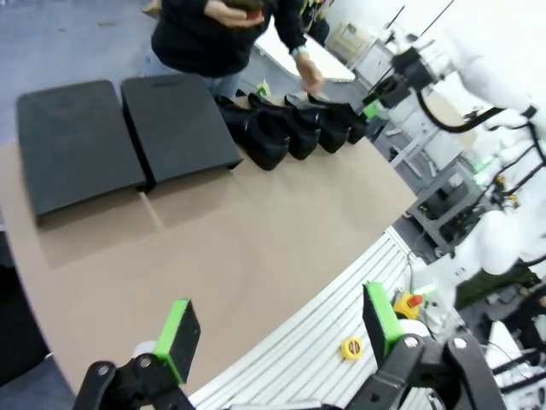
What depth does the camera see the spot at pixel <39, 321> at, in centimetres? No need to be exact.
36 centimetres

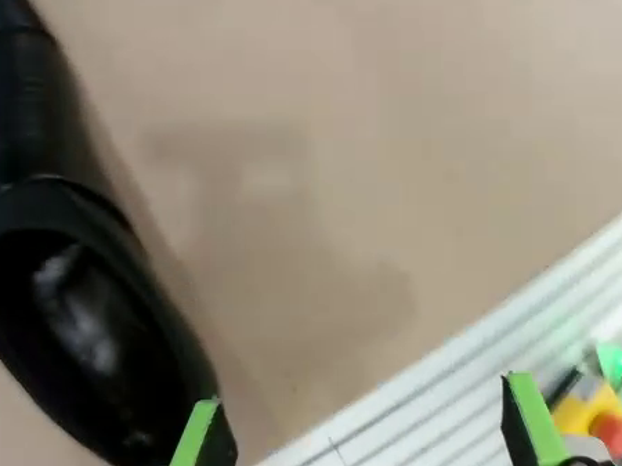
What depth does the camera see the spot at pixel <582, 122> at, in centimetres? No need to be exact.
31 centimetres

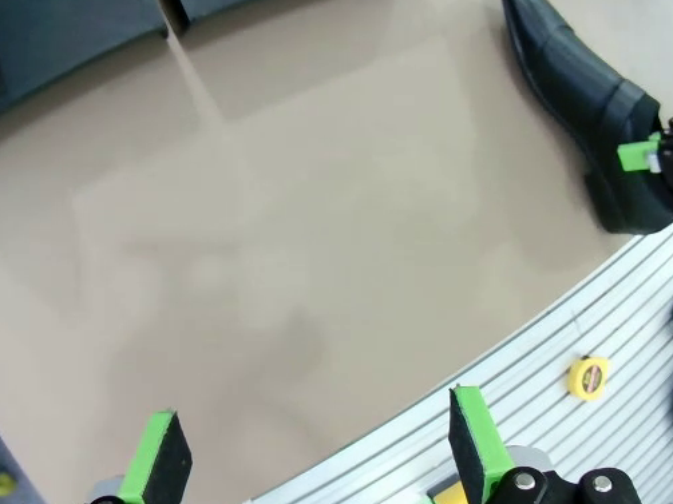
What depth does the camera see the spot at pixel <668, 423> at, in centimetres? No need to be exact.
66 centimetres

